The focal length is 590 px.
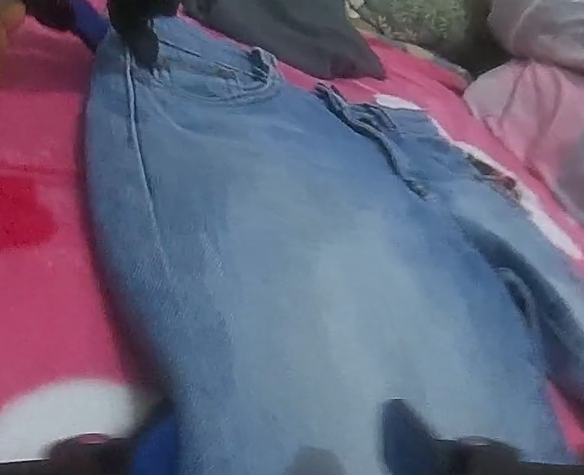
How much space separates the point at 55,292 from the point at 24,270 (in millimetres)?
13

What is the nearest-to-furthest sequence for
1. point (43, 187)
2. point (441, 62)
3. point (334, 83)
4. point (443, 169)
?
point (43, 187), point (443, 169), point (334, 83), point (441, 62)

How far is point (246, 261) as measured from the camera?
0.220 m

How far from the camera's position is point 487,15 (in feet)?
3.131

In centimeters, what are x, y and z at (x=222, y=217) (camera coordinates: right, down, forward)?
(-2.7, -0.8, 23.3)

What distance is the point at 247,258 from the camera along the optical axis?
0.221 m

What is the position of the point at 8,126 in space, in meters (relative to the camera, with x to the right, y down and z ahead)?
(-0.115, -0.046, 0.221)

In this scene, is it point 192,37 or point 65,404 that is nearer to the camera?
point 65,404

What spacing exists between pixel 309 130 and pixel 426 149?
191 millimetres

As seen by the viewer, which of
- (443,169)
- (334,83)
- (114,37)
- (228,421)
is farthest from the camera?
(334,83)

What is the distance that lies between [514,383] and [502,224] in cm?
21.8

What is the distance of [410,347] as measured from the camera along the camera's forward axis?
230 mm

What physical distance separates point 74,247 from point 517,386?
7.50 inches

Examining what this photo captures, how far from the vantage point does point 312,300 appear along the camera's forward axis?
0.728 feet

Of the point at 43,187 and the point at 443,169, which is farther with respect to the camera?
the point at 443,169

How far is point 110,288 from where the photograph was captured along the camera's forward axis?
179 millimetres

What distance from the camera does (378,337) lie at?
0.224 metres

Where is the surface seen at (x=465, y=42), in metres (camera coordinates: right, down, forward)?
(0.275, -0.312, 0.894)

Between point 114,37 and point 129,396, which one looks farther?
point 114,37

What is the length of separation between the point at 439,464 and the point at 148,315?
0.105 m

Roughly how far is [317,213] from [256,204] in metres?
0.032

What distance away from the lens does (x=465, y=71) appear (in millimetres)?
887

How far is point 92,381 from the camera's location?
0.150m
